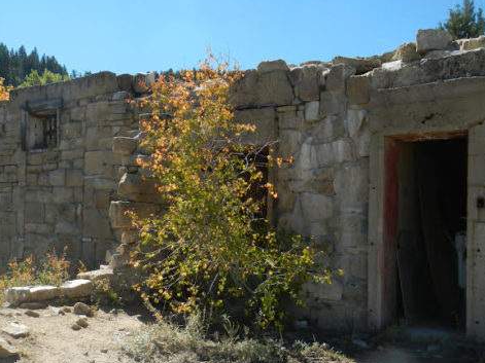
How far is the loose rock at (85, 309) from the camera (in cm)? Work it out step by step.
Endpoints: (73, 307), (94, 311)
Actual size ≈ 22.0 cm
Size in pixels = √((94 - 73)² + (311 - 307)²) = 21 px
Focal length ≈ 510 px
Distance = focal length × actual size / size in pixels = 510 × 22.0 / 21 = 534.3 cm
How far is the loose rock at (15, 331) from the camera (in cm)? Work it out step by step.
Endpoints: (2, 327), (29, 334)
Actual size ≈ 23.0 cm
Size in pixels = √((29 - 2)² + (334 - 327)²) = 28 px
Distance = focal length × actual size / size in pixels = 510 × 23.0 / 28 = 418.9 cm
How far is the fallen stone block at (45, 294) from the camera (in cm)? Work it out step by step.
Endpoints: (28, 294), (60, 293)
Actual size ≈ 32.6 cm
Size in pixels = √((60 - 28)² + (294 - 293)²) = 32 px
Distance = focal length × actual size / size in pixels = 510 × 32.6 / 32 = 519.6 cm
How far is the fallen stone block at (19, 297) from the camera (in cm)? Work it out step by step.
Endpoints: (5, 294), (29, 294)
Actual size ≈ 24.1 cm
Size in pixels = 29 - 5 = 24 px
Distance = focal length × actual size / size in pixels = 510 × 24.1 / 24 = 512.1 cm
